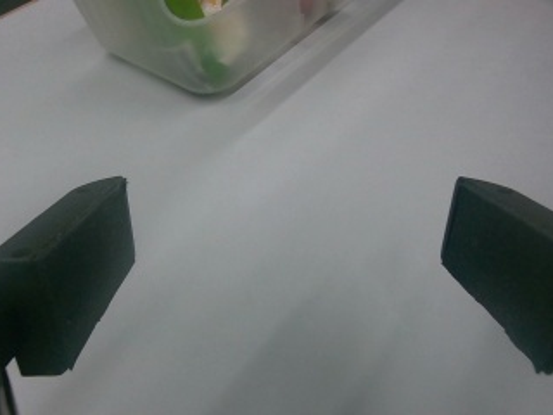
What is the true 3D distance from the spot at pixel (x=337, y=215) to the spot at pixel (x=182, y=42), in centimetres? about 12cm
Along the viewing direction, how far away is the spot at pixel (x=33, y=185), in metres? about 0.20m
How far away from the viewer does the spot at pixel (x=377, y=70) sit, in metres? about 0.23m
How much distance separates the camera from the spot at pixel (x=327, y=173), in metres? about 0.18m
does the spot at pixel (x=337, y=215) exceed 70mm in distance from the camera yes
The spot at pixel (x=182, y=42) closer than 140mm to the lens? no
